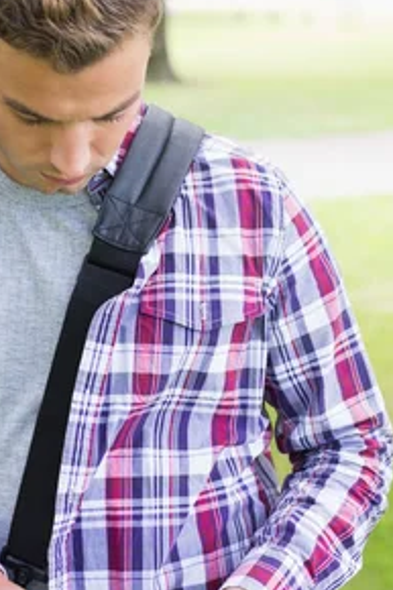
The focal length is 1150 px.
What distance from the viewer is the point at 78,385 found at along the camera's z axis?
1.49m

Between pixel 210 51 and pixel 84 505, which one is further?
pixel 210 51

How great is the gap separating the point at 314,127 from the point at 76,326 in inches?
657

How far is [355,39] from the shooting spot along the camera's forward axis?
40.4 m

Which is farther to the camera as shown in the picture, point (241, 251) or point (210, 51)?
point (210, 51)

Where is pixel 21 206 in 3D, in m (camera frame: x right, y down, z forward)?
(-0.24, -0.12, 1.58)

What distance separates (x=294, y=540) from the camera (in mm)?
1496

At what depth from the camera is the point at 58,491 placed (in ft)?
4.89

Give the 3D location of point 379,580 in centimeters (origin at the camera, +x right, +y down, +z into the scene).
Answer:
(74, 116, 463)

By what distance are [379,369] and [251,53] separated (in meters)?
28.1

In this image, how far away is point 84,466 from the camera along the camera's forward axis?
1.49 metres

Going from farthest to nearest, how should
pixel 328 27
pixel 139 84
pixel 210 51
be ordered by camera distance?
pixel 328 27
pixel 210 51
pixel 139 84

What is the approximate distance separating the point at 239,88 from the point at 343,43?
50.1 ft

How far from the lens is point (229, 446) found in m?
1.57

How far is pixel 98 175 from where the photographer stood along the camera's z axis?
61.2 inches

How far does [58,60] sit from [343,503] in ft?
2.26

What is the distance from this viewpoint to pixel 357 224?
10.8m

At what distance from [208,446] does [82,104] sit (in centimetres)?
48

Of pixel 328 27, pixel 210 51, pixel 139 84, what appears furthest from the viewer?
pixel 328 27

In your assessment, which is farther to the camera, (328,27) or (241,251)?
(328,27)

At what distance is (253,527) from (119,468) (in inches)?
8.8

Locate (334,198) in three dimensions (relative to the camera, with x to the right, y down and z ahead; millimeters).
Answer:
(1474, -1029, 12157)

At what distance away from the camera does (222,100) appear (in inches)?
865
